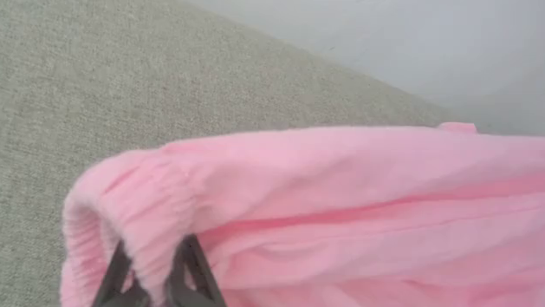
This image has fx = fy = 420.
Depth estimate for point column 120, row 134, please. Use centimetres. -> 18.4 cm.
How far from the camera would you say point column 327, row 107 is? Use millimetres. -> 299 mm.
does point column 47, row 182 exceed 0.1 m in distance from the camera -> Yes.
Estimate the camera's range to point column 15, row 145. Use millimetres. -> 152 mm.
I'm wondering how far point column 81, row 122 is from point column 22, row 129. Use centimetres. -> 2.5 cm.
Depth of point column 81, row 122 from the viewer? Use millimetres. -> 176 mm.
